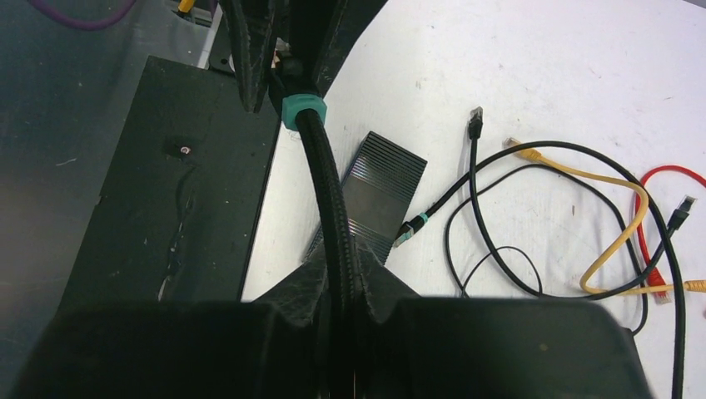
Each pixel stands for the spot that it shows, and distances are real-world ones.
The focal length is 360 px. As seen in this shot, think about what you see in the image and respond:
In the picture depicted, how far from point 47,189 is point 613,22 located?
714 mm

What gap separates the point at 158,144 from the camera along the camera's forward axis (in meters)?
0.325

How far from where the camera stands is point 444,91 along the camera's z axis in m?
0.417

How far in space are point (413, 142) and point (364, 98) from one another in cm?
7.1

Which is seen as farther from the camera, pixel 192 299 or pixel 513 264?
pixel 513 264

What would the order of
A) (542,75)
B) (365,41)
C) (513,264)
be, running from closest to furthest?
(513,264), (365,41), (542,75)

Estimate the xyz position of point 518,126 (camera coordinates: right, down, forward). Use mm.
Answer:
(200, -86, 429)

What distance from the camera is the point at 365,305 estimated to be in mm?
77

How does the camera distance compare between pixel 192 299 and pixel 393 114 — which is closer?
pixel 192 299

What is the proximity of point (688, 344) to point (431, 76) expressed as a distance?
425 millimetres

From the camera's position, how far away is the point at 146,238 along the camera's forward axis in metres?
0.304

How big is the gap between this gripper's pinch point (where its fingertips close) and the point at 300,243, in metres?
0.193

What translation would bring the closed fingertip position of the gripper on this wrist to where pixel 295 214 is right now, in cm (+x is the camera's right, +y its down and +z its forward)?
(-4.9, -0.4, 19.2)

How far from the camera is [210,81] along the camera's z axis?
0.351 meters

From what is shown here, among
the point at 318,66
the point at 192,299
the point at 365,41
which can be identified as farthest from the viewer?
the point at 365,41

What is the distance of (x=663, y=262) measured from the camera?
42.9cm

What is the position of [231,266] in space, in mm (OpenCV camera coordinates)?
(-104, 59, 317)

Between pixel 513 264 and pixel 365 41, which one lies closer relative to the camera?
pixel 513 264

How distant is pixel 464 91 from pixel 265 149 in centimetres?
24.1

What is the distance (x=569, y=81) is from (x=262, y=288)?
1.500 feet

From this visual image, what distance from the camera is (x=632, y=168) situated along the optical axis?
0.456 meters

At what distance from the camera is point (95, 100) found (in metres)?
0.322

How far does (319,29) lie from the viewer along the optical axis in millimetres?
94

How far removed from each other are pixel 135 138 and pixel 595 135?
1.716ft

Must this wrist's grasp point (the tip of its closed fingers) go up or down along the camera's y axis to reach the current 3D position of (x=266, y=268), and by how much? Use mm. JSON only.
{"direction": "down", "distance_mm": 44}

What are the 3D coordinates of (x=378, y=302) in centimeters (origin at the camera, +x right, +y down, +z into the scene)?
(0.6, 2.3, 7.8)

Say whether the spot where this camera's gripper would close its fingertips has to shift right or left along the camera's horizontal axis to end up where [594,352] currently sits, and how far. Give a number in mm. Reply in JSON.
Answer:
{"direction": "right", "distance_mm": 24}
